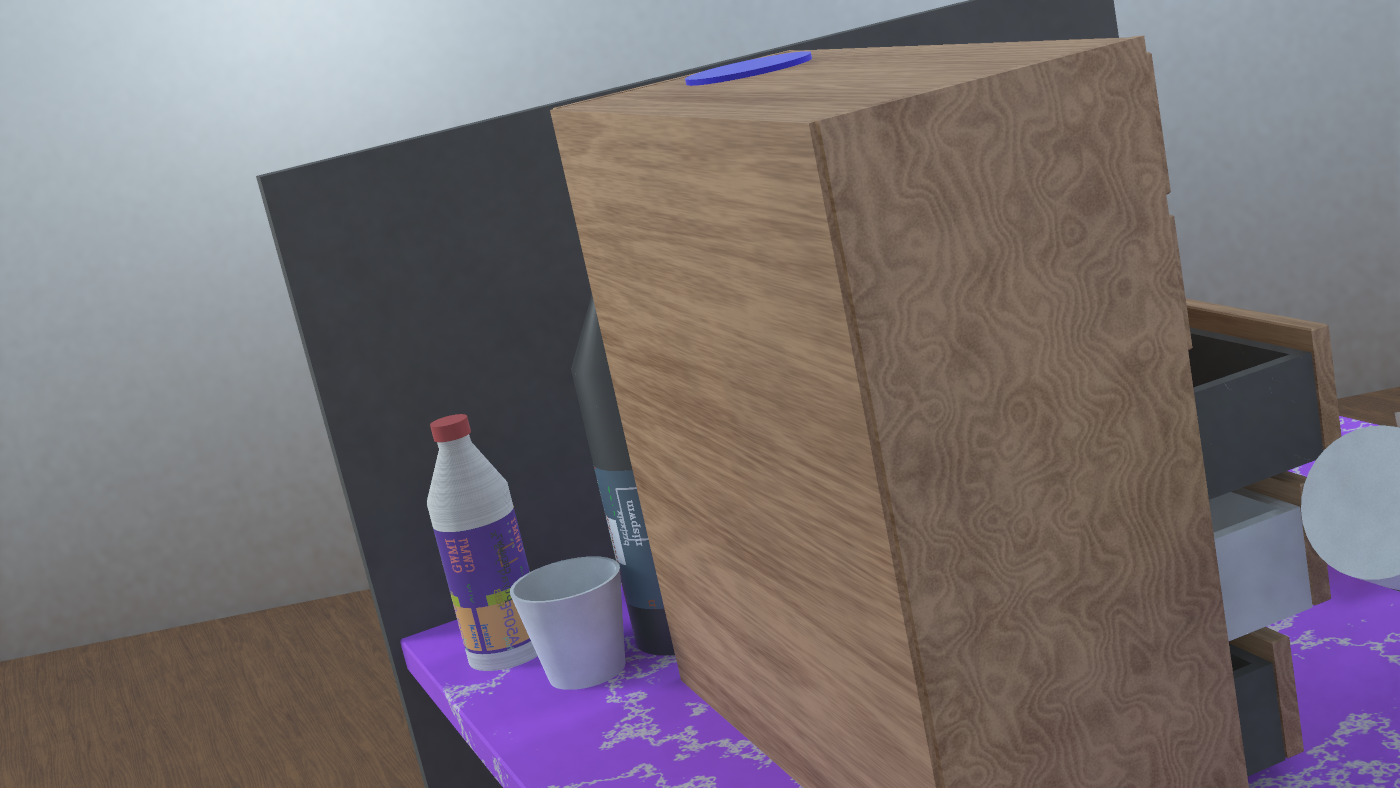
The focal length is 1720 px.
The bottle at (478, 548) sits 1363 millimetres from the camera.
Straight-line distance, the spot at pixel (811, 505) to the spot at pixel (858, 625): 70 millimetres.
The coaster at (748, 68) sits 1126 millimetres from the camera.
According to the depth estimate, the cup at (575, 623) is 1297 millimetres from the camera.
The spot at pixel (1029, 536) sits 887 millimetres from the camera.
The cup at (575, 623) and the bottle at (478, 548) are 116 millimetres apart.
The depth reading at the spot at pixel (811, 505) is 945 millimetres.
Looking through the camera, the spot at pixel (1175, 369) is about 904 millimetres away.
